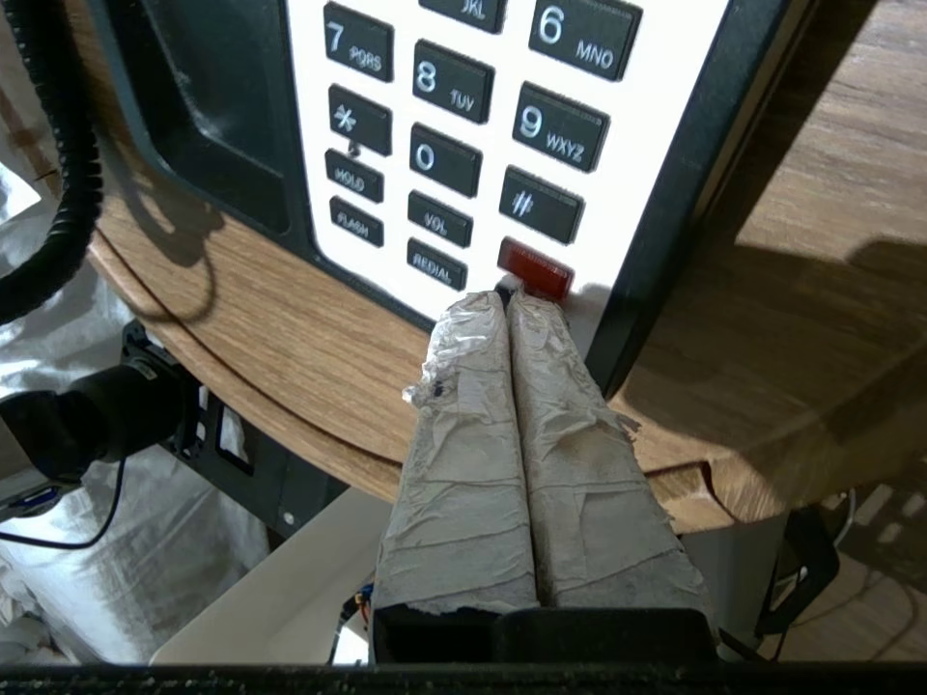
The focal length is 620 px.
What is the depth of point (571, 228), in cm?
10.8
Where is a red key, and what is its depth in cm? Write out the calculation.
Location: (535, 267)
Endpoints: (498, 255), (569, 290)
Apparent size = sqrt((569 - 498)^2 + (290 - 255)^2) = 79 px
Real size ≈ 1.5 cm
Distance = focal length * real size / apparent size = 620 * 1.5 / 79 = 11.8 cm
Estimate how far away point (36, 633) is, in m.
1.288
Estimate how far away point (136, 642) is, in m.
1.031
